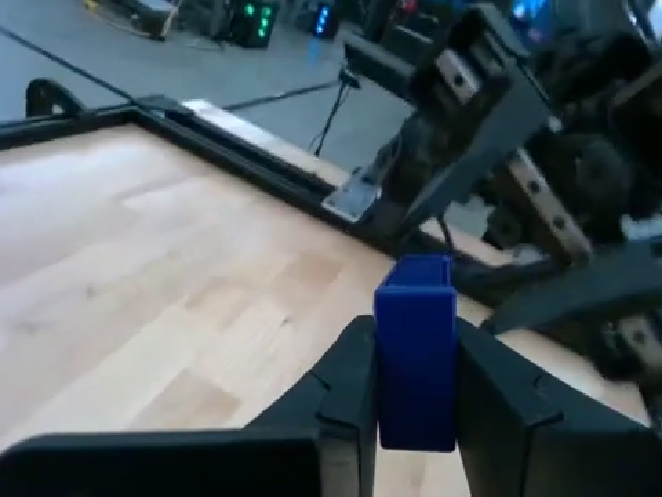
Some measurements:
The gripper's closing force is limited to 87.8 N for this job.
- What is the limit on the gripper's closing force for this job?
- The gripper's closing force is limited to 87.8 N.
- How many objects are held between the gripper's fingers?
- There is one object held between the gripper's fingers.
- Point (83,173) is it farther from camera than point (4,260)? Yes or no?
- Yes.
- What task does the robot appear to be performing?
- Holding and moving a block.
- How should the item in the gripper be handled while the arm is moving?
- Keep a steady, firm grip.
- Tell which is farther away: the blue block at (414,351) or point (171,42). Tell me briefly.
- Point (171,42) is the more distant one.
